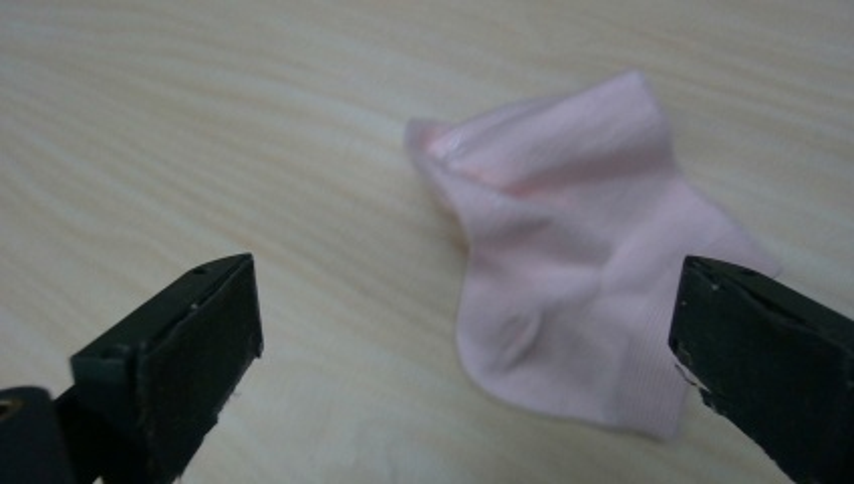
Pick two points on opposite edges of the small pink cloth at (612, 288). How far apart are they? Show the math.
Real size ≈ 12.0 cm
Opposite edges: (565, 99), (649, 434)
Size in pixels = √((649 − 565)² + (434 − 99)²) = 345 px
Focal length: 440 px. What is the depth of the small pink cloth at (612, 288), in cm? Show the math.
Depth = focal length × real size / size in pixels = 440 × 12.0 / 345 = 15.3 cm
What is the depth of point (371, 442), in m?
0.155
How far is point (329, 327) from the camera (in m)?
0.169
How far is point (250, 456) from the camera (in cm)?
16.4
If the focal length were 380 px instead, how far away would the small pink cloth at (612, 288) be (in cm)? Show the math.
Depth = focal length × real size / size in pixels = 380 × 12.0 / 345 = 13.2 cm
